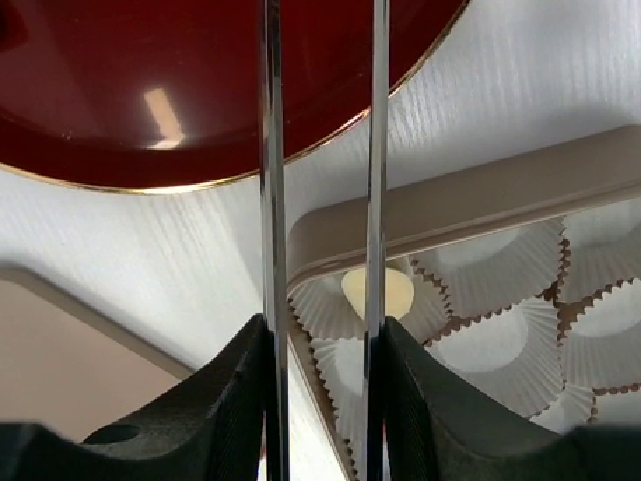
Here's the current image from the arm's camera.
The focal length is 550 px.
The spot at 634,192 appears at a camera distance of 19.0 cm.
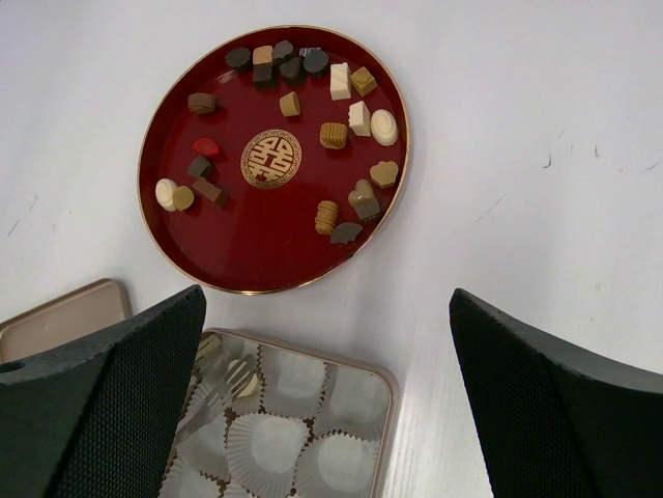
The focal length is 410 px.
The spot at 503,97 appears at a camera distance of 40.1 cm.
